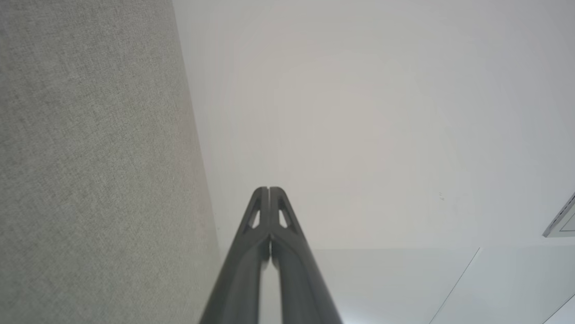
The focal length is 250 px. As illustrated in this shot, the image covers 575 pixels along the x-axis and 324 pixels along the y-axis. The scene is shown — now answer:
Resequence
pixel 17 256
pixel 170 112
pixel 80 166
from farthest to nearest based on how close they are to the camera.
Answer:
1. pixel 170 112
2. pixel 80 166
3. pixel 17 256

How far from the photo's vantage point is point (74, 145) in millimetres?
158

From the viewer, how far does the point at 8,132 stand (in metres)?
0.116

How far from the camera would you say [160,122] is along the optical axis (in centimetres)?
27.1

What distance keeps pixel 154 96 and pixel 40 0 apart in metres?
0.136

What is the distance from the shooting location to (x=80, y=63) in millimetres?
159

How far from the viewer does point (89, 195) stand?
0.565ft

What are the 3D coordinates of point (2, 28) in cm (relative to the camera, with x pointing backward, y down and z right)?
(-10.8, -6.7, -14.3)

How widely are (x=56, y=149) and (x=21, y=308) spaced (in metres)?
0.091

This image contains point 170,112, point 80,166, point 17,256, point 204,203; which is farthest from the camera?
point 204,203

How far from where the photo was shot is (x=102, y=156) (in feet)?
0.602

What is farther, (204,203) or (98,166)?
(204,203)

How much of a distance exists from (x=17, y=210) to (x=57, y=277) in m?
0.053

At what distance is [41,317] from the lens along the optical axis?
13.8 centimetres

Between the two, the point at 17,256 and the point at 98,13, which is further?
the point at 98,13

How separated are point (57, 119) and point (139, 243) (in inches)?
5.31

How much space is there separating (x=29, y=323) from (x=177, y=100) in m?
0.258

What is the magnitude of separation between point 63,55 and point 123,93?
62 millimetres

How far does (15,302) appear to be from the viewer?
123mm

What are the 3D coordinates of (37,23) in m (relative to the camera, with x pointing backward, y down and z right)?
(-0.127, -0.079, -0.142)

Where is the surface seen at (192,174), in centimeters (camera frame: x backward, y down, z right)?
(-36.2, 1.8, -13.9)

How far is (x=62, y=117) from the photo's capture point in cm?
14.8

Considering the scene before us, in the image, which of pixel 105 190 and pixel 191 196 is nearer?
pixel 105 190
